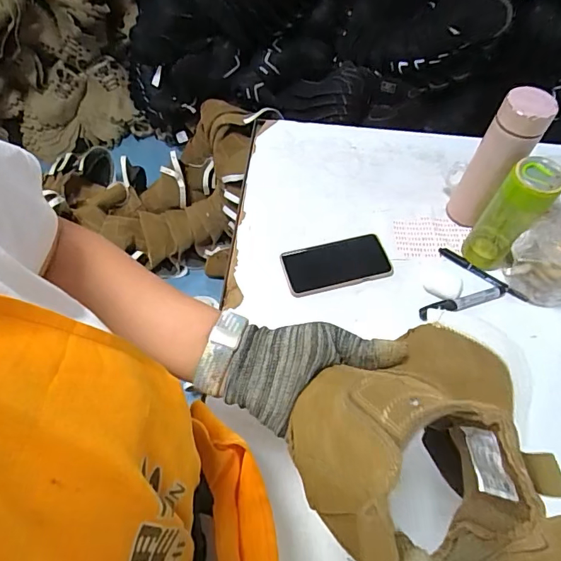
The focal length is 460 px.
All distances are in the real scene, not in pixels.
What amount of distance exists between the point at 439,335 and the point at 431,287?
0.31 metres

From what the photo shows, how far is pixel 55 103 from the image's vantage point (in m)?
1.96

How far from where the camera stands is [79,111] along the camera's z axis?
6.427ft

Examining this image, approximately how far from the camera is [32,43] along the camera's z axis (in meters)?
1.79

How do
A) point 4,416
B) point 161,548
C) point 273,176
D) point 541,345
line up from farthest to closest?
point 273,176 → point 541,345 → point 161,548 → point 4,416

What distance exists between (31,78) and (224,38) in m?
0.88

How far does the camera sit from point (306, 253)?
750 millimetres

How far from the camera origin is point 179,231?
1.64 metres

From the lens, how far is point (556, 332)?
70.6 cm

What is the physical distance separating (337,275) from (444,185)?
0.28m

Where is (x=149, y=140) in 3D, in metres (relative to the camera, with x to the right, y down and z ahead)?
(-0.603, -0.643, 2.047)

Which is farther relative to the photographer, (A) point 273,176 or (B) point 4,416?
(A) point 273,176

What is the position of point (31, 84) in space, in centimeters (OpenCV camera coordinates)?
(-105.7, -83.1, 185.7)

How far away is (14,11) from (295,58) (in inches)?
41.12

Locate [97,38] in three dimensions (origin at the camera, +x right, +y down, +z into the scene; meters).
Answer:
(-0.737, -0.975, 1.759)

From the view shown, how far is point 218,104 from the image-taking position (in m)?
1.60

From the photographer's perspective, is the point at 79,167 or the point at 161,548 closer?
the point at 161,548

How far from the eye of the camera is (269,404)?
1.169ft

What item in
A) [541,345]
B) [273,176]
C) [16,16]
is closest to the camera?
[541,345]

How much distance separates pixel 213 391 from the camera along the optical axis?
1.219 feet

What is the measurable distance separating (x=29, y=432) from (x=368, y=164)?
0.78 metres

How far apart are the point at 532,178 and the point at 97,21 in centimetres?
175.8
